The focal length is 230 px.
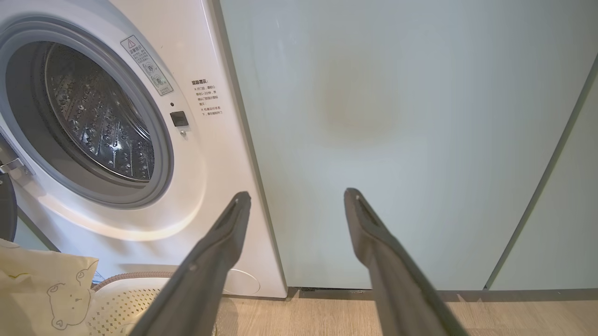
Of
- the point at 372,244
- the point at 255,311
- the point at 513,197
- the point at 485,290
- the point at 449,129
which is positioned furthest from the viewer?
the point at 255,311

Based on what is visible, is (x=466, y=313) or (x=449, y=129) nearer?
(x=449, y=129)

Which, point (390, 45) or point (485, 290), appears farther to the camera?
point (485, 290)

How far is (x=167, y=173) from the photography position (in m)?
0.406

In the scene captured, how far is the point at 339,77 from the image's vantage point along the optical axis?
0.900ft

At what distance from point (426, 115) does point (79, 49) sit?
1.573ft

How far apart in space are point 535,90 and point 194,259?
0.387 metres

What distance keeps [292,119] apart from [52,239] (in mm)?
702

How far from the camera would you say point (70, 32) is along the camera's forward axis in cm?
29.1

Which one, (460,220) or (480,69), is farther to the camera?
(460,220)

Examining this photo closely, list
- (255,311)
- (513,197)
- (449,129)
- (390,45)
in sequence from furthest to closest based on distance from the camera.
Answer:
(255,311), (513,197), (449,129), (390,45)

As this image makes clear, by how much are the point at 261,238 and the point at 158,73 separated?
32.3 cm

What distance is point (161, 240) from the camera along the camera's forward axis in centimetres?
48.3

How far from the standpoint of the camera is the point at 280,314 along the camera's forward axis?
551 mm

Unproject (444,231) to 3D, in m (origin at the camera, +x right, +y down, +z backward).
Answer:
(0.255, 0.109, -0.388)

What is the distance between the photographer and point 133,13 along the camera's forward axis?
257 mm

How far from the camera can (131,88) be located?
1.063ft

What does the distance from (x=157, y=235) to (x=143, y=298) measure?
19.7 centimetres

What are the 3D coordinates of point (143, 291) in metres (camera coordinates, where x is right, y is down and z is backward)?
(-0.366, 0.296, -0.536)

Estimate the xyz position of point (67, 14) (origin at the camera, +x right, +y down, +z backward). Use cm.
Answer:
(-29.9, -20.2, -27.8)

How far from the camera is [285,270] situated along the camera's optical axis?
1.603ft

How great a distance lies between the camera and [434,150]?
1.023 feet

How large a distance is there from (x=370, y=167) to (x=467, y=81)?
0.156m
